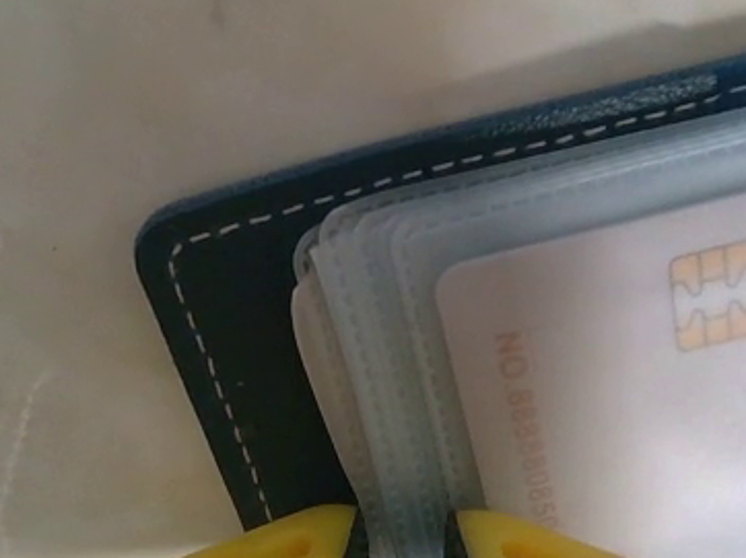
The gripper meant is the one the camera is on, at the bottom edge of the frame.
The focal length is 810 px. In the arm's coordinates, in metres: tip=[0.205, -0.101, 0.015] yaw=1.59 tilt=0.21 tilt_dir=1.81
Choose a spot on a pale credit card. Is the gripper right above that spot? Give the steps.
Pale credit card: at (697, 388)
Where the gripper would land: (409, 547)
Error right in the image ≈ 0.030 m
Error up in the image ≈ 0.020 m
Image right, in the arm's axes = (cos(yaw), sin(yaw)) = (cos(1.59), sin(1.59)) = (-0.019, 1.000)
Image up, in the arm's axes = (-sin(yaw), cos(yaw)) = (-1.000, -0.019)
Move = error right · image right + error up · image up = 0.030 · (-0.019, 1.000) + 0.020 · (-1.000, -0.019) = (-0.021, 0.030) m
Target = tip + move = (0.205, -0.101) + (-0.021, 0.030) = (0.184, -0.071) m
Length of the move = √((-0.021)² + 0.030²) = 0.037 m
Lined up (within 0.02 m)? 0.037 ≥ 0.02, so no
